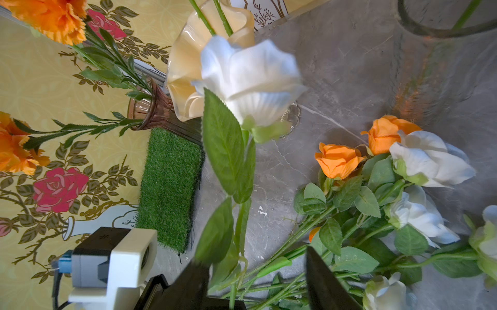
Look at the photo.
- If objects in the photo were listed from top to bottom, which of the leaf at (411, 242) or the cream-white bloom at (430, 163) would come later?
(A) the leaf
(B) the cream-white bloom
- A
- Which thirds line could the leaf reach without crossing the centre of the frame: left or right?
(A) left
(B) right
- B
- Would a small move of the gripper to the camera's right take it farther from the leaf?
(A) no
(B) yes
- A
